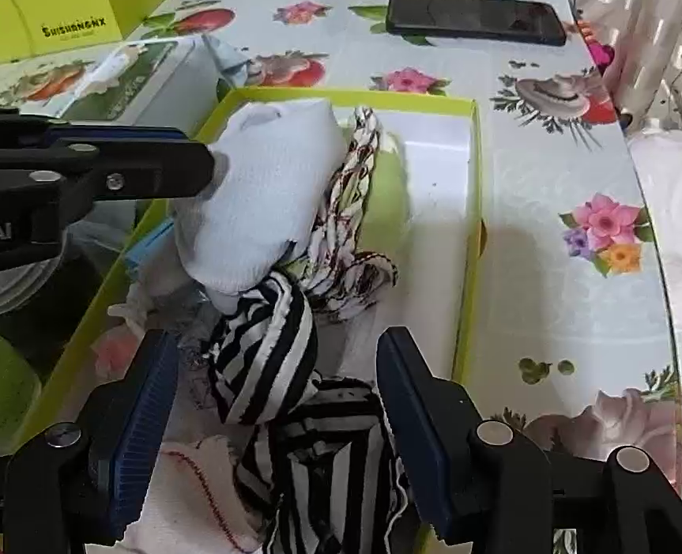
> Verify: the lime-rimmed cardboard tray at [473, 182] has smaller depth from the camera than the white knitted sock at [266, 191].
Nope.
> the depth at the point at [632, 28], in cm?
43.1 cm.
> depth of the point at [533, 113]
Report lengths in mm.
301 mm.
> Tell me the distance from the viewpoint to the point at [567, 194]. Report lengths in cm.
25.4 cm.
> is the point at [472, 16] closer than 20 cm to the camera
Nope.
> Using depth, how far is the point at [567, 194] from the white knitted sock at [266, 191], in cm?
17.7 cm.
